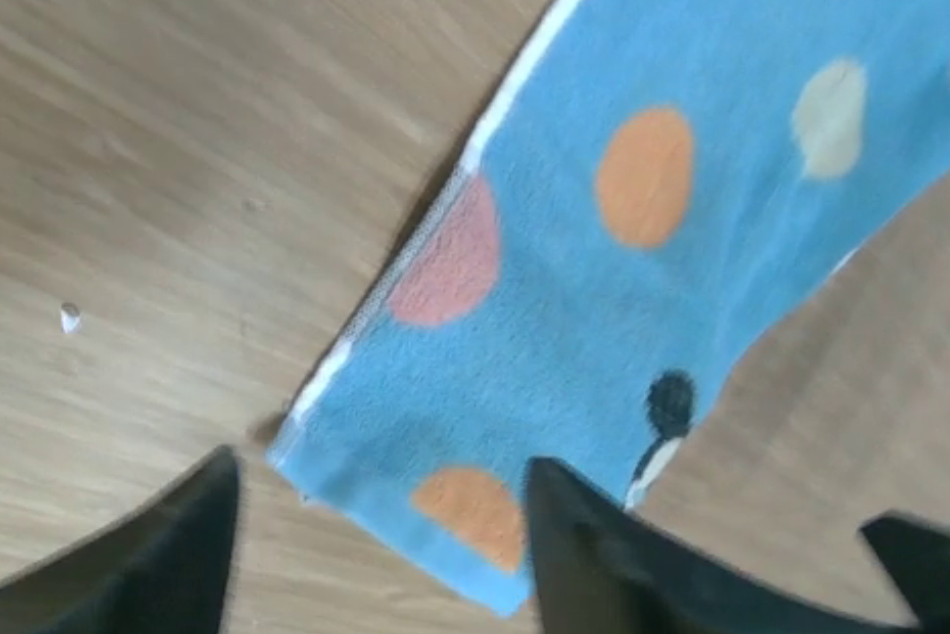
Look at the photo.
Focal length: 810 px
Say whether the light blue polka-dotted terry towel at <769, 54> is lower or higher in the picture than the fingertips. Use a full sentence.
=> The light blue polka-dotted terry towel at <769, 54> is higher in the picture.
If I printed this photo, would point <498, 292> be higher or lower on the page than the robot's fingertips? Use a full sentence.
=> Point <498, 292> is higher in the photo.
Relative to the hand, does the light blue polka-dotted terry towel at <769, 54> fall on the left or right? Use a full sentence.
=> For alignment with the light blue polka-dotted terry towel at <769, 54>, the direction of travel is right.
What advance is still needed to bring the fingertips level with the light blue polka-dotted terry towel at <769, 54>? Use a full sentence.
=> The approach depth from the fingertips to the light blue polka-dotted terry towel at <769, 54> is about 17.4 cm.
